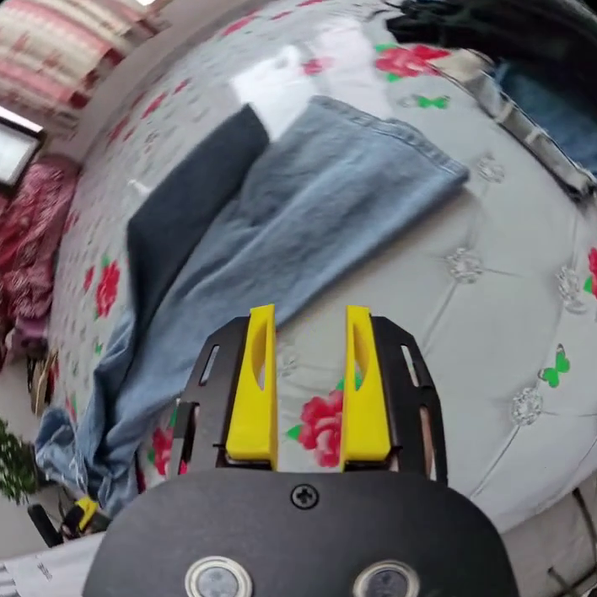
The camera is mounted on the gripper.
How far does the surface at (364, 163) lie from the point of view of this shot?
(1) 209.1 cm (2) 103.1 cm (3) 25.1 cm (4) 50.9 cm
(3)
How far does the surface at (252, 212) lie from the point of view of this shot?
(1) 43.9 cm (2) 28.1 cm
(2)
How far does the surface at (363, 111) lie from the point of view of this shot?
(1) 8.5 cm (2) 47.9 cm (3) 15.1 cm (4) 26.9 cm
(4)
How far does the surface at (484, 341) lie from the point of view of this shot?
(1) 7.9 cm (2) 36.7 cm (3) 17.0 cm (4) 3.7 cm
(3)
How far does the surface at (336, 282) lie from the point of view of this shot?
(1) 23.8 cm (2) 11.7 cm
(1)
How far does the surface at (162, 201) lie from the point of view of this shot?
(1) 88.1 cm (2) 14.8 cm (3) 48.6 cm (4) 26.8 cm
(4)
